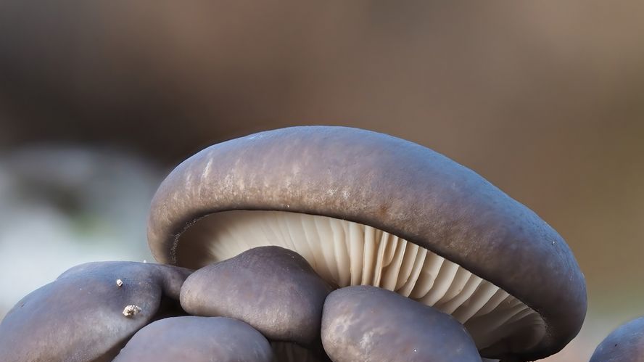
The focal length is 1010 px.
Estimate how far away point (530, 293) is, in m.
0.117
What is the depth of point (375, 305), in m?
0.115
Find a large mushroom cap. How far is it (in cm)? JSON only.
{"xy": [380, 228], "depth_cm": 11.4}
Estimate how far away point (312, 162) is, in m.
0.114
